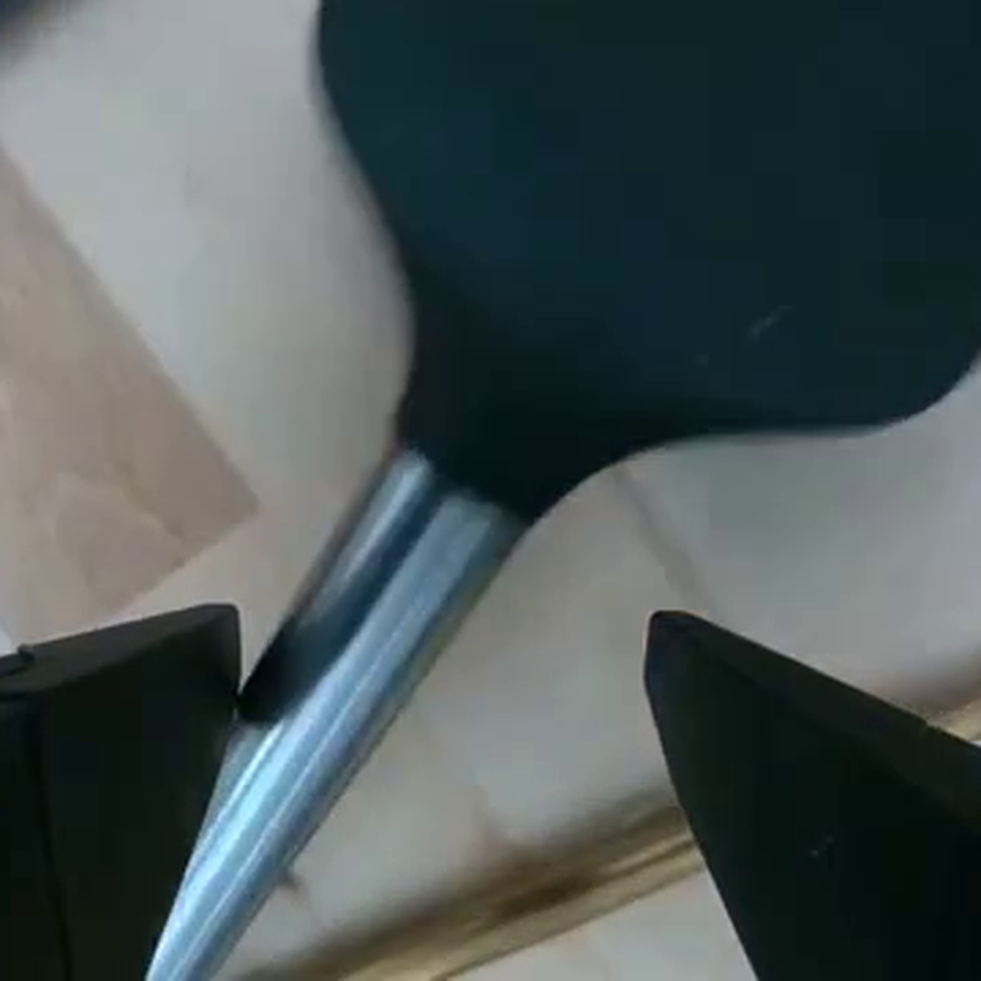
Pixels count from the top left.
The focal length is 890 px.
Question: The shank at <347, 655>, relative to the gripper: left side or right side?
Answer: From what I can see, left.

